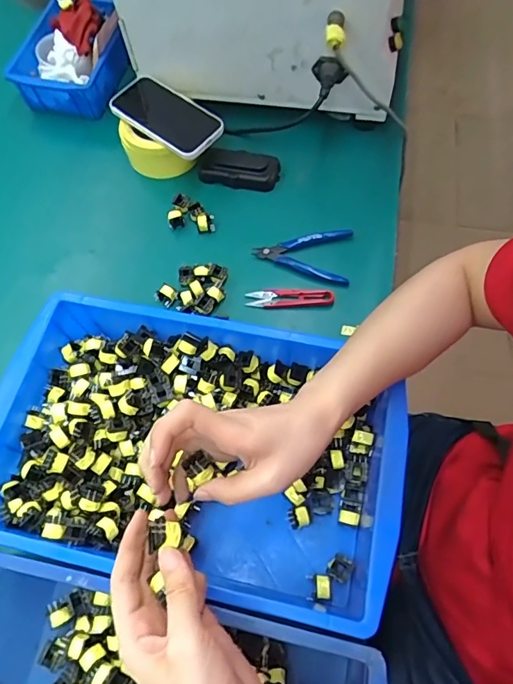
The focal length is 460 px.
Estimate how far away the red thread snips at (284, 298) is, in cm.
55.3
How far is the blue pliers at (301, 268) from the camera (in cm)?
57.5
